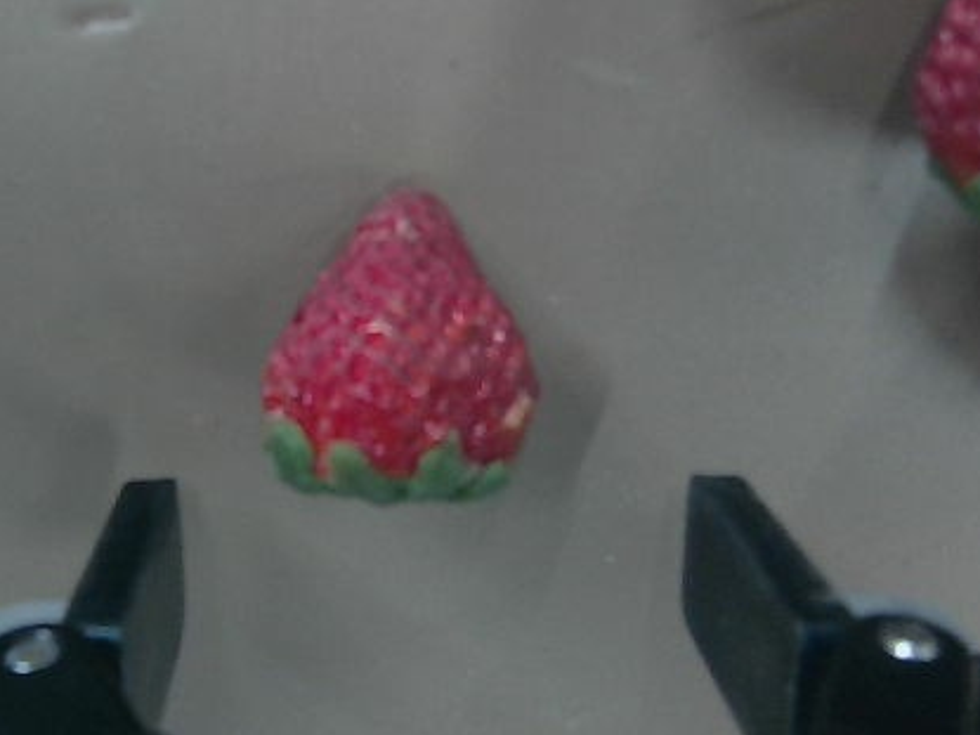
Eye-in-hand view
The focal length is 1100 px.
Q: Estimate the camera's range to the strawberry at (400, 391). Report lengths in mm.
A: Around 120 millimeters.
Q: Looking through the gripper camera, what's the vertical distance between the gripper's aim line and the strawberry at (400, 391) in mm?
A: Up: 32 millimeters.
Q: Find the left/right offset of the strawberry at (400, 391) relative to the tips of the gripper. Report lengths in mm.
A: Left: 6 millimeters.
